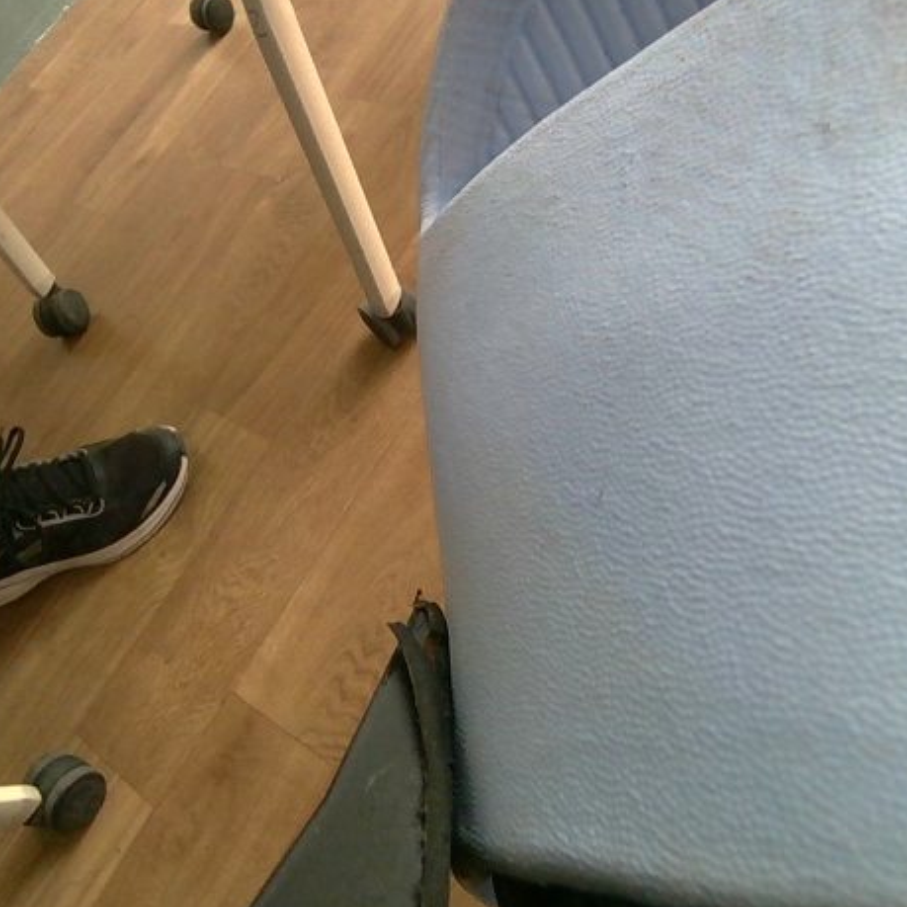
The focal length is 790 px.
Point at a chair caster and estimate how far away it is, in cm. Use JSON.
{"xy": [70, 787], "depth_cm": 60.2}
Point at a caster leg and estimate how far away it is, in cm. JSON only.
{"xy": [62, 313], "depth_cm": 86.3}
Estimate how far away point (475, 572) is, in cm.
7.5
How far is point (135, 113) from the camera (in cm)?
108.5
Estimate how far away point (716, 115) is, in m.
0.062
